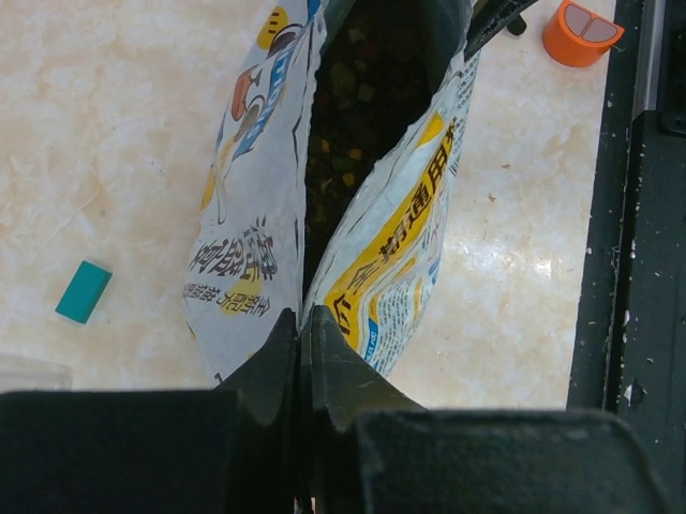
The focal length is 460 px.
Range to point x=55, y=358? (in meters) Roughly 0.380 m.
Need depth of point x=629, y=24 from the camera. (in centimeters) About 50.4 cm.
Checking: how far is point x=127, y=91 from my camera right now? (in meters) Its depth is about 0.444 m.
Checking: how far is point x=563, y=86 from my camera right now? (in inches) Estimated at 18.8 in.
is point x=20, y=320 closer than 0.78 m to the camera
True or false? true
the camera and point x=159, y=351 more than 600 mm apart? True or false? false
